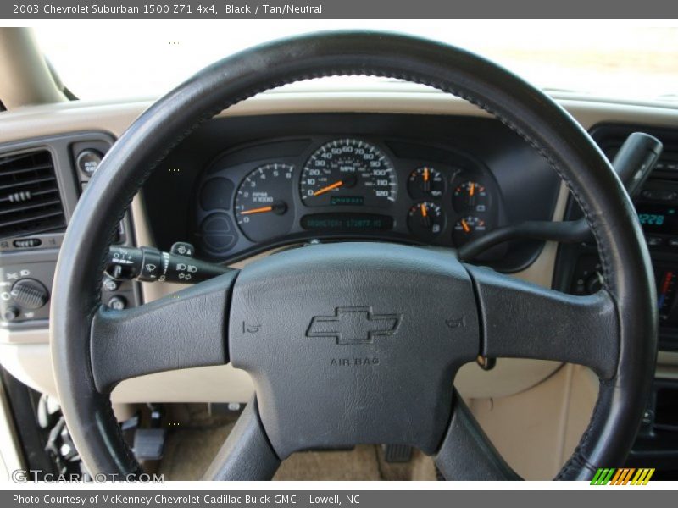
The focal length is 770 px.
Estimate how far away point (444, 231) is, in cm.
80.6
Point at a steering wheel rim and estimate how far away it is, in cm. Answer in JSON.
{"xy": [486, 286], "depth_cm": 53.5}
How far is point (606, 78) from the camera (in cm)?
87.9
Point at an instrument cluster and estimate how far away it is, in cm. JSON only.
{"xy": [341, 195], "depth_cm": 79.3}
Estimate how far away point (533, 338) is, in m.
0.531
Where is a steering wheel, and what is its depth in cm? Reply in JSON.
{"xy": [355, 295], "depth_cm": 53.3}
